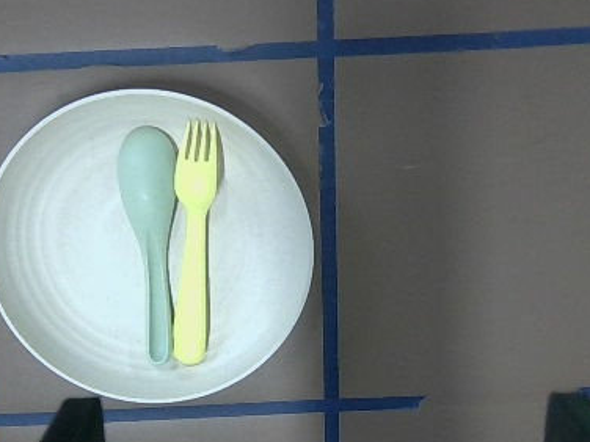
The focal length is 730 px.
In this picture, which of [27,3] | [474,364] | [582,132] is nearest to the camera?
[27,3]

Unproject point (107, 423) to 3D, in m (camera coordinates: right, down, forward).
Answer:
(-0.129, 0.140, 0.498)

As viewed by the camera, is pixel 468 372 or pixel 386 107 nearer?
pixel 386 107

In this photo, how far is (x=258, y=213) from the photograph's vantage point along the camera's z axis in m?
0.458

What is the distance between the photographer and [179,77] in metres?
0.439

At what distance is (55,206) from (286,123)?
152 mm

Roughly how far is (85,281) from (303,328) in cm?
14.5

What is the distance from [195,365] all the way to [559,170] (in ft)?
0.860

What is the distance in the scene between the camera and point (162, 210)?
1.452ft

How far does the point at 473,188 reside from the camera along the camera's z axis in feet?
1.521

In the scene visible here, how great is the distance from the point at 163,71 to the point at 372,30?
126 millimetres

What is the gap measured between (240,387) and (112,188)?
0.160 m

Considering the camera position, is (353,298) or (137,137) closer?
(137,137)

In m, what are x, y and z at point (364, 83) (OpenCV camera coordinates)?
(0.042, -0.082, 0.444)

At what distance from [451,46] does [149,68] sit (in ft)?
0.587

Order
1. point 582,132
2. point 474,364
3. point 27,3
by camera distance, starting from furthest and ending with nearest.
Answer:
point 474,364, point 582,132, point 27,3

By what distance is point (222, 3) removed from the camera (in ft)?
1.404

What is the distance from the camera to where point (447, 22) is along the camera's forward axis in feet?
1.431

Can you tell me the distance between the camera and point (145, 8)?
0.426 m

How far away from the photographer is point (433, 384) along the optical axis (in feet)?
1.637

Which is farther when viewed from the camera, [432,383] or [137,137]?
[432,383]

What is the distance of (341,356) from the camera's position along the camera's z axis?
491 mm

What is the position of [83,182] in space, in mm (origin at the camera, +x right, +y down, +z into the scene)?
(-130, -24, 451)
